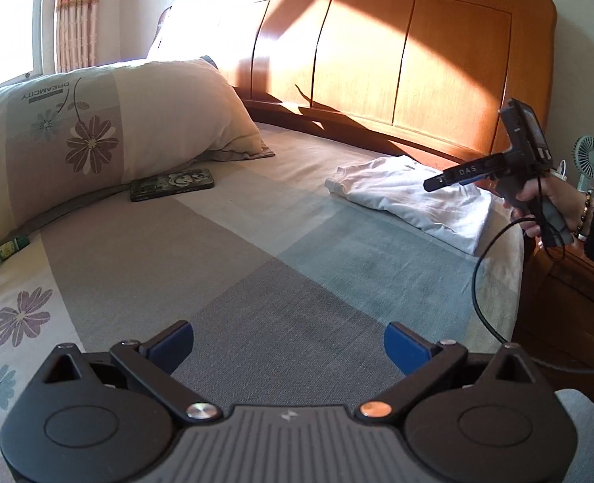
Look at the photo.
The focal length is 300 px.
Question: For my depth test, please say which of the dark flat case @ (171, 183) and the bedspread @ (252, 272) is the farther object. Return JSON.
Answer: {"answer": "dark flat case"}

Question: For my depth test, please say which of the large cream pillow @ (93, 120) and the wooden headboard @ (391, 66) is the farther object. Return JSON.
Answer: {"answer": "wooden headboard"}

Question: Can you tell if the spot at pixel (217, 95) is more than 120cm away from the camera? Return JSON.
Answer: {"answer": false}

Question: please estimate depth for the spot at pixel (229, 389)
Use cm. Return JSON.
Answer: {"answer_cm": 21.7}

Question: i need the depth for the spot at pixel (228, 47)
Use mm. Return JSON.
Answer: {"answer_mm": 929}

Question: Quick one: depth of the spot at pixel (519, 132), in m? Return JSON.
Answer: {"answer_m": 0.242}

